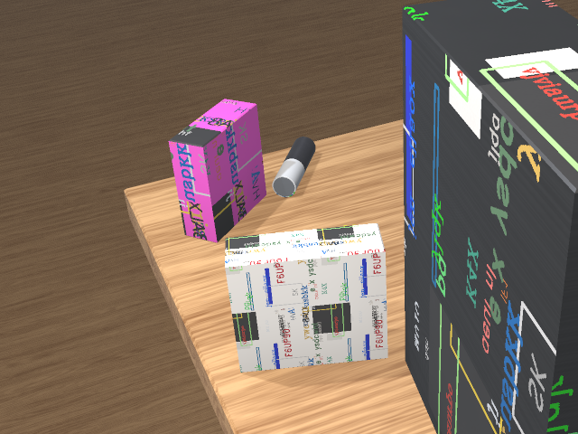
[request] How far away does the battery at pixel x=293, y=167 sit from the point where this was shot (metres)? Return JSON.
[reply] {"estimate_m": 0.631}
[request] what is distance of the box at pixel x=308, y=297 to the camera
[metres] Return JSON.
[reply] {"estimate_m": 0.443}
[request] Tell me how far into the scene the surface at x=556, y=167 sits, measured from the camera. [metres] Return JSON.
[reply] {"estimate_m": 0.233}
[request] Of the two, the surface at x=271, y=141 and the surface at x=193, y=124, which one is farther back? Return JSON.
[reply] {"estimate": "surface at x=271, y=141"}
